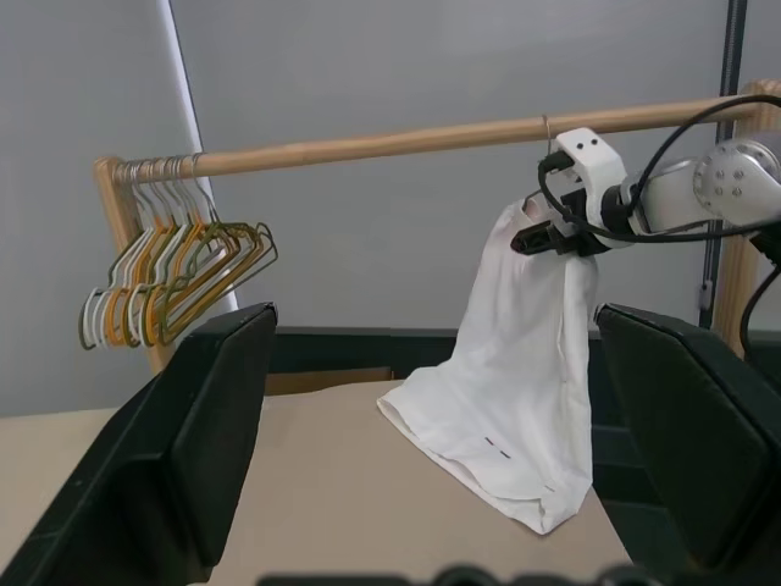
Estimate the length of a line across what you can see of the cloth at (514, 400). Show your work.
Actual size: about 24.0 cm
Edges: (461, 481), (596, 277)
Apparent size = sqrt((596 - 461)^2 + (481 - 277)^2) = 245 px
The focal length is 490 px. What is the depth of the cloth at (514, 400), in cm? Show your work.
Depth = focal length * actual size / apparent size = 490 * 24.0 / 245 = 48.0 cm
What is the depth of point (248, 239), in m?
0.705
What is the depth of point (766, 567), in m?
0.061
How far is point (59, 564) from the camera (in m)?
0.051
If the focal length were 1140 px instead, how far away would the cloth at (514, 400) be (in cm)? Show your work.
Depth = focal length * actual size / apparent size = 1140 * 24.0 / 245 = 111.7 cm
